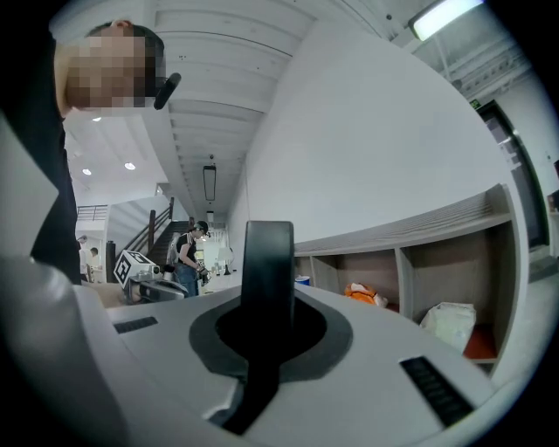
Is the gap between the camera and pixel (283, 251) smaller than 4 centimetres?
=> no
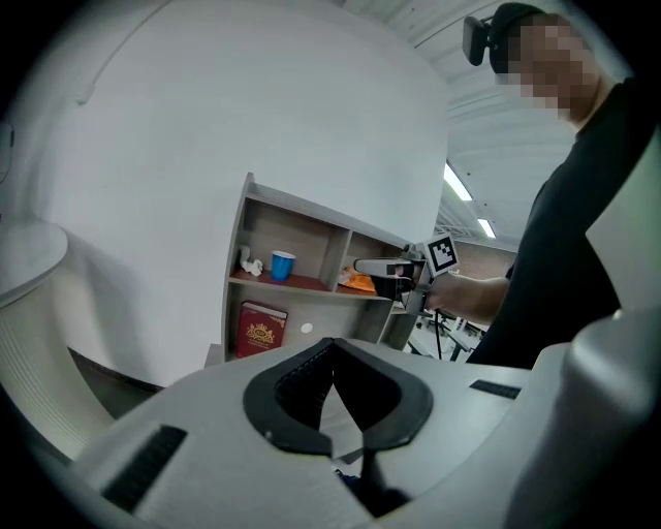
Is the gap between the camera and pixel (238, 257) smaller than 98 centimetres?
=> yes
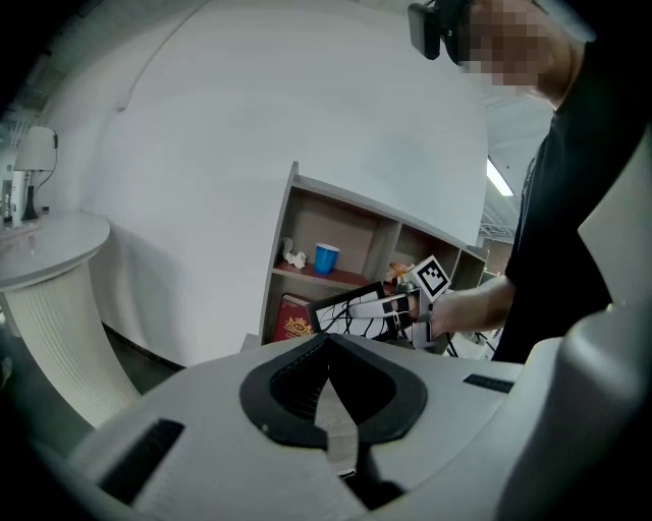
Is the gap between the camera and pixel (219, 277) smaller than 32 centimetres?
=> no
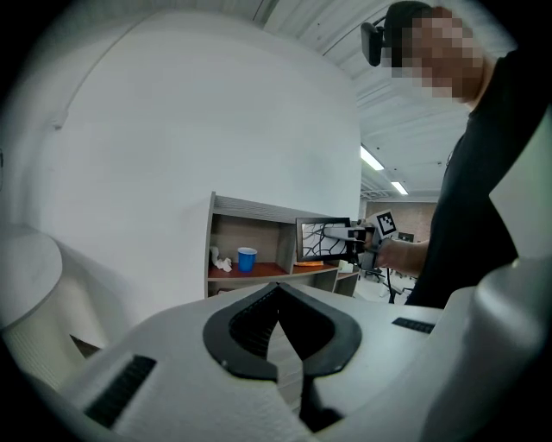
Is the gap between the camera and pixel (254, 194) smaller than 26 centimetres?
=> no
